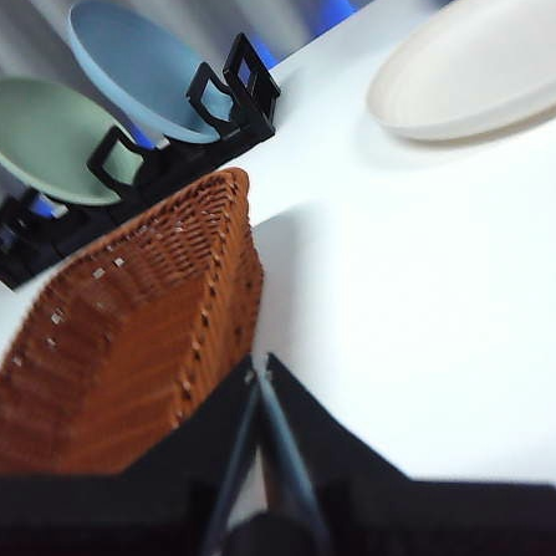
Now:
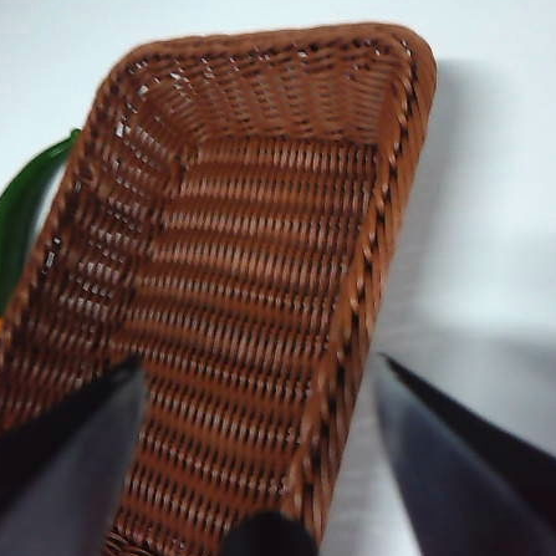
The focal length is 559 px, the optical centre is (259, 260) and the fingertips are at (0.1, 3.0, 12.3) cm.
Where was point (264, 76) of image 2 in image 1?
[154, 242]
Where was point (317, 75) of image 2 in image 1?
[186, 222]
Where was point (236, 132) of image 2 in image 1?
[147, 300]
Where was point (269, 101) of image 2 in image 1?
[161, 261]
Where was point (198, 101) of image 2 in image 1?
[114, 286]
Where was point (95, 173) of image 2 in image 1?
[34, 349]
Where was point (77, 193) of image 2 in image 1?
[19, 365]
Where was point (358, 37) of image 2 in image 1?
[202, 182]
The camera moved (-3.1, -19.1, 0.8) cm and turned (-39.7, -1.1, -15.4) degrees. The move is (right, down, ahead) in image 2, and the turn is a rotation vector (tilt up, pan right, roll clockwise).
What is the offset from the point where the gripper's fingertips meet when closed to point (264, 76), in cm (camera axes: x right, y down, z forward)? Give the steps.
Match in image 1: (154, 242)
Lens distortion: small
Corrected for the turn = (154, 242) rotated by (39.7, 1.1, 15.4) degrees = (208, -270)
Disparity in y = -270 - 76 = -346 px
Pixels from centre = -270 - 260 = -530 px
Depth = (focal length * move down - pixels from centre * move ahead) / disparity = (559 * (-19.1) - (-530) * 0.8) / (-346) = (-10676.9 - (-424)) / (-346) = -10252.9 / (-346) = 29.6 cm
Right of the camera = (x - centre x) * depth / focal length = (264 - 259) * 29.6 / 559 = 0.3 cm
Down from the camera = (y - centre y) * depth / focal length = (76 - 260) * 29.6 / 559 = -9.7 cm
Offset = (right, down, depth) - fingertips = (0.3, -9.7, 29.6) - (0.1, 3.0, 12.3) = (0.2, -12.7, 17.3) cm
Between the fingers? no
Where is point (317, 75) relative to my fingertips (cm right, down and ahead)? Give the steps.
Match in image 1: (186, 222)
Lens distortion: small
Corrected for the turn = (186, 222) rotated by (39.7, 1.1, 15.4) degrees = (256, -293)
Disparity in y = -293 - 75 = -368 px
Pixels from centre = -293 - 260 = -553 px
Depth = (focal length * move down - pixels from centre * move ahead) / disparity = (559 * (-19.1) - (-553) * 0.8) / (-368) = (-10676.9 - (-442.4)) / (-368) = -10234.5 / (-368) = 27.8 cm
Right of the camera = (x - centre x) * depth / focal length = (317 - 259) * 27.8 / 559 = 2.9 cm
Down from the camera = (y - centre y) * depth / focal length = (75 - 260) * 27.8 / 559 = -9.2 cm
Offset = (right, down, depth) - fingertips = (2.9, -9.2, 27.8) - (0.1, 3.0, 12.3) = (2.8, -12.2, 15.5) cm
Between the fingers? no
